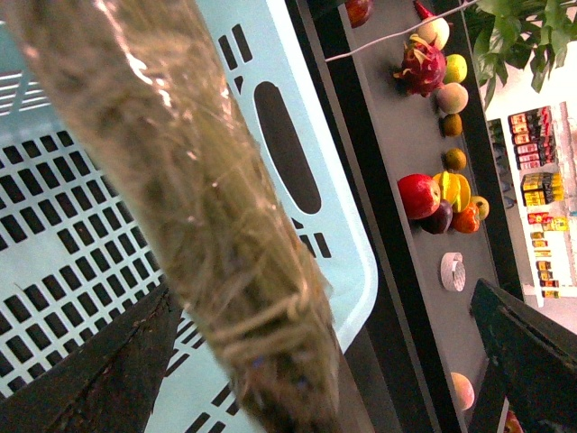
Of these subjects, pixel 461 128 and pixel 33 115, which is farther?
pixel 461 128

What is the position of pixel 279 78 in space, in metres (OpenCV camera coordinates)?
(-0.006, -0.104, 0.261)

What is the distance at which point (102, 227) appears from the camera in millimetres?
327

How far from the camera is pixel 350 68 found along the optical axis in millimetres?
571

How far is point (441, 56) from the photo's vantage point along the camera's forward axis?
2.628 ft

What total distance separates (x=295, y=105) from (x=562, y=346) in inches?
9.02

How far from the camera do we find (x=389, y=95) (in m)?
0.80

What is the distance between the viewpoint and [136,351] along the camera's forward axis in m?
0.08

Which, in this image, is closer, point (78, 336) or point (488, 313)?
point (488, 313)

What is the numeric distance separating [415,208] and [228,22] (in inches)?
23.25

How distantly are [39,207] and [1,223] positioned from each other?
0.03m

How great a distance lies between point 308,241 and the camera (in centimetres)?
31.7

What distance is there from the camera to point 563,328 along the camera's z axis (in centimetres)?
7.7

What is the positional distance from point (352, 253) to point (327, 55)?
0.40 metres

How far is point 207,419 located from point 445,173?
0.86 meters

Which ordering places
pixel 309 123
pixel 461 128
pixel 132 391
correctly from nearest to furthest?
pixel 132 391, pixel 309 123, pixel 461 128

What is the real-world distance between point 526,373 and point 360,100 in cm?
55.9

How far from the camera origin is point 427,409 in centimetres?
66.2

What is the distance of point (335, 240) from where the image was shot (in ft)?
1.01

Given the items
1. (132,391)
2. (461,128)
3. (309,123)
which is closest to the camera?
(132,391)

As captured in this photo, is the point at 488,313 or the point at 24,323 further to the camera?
the point at 24,323

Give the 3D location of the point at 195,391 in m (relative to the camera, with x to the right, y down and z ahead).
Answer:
(-0.067, 0.123, 0.258)

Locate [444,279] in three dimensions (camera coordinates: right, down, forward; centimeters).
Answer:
(41.3, 15.2, 94.6)
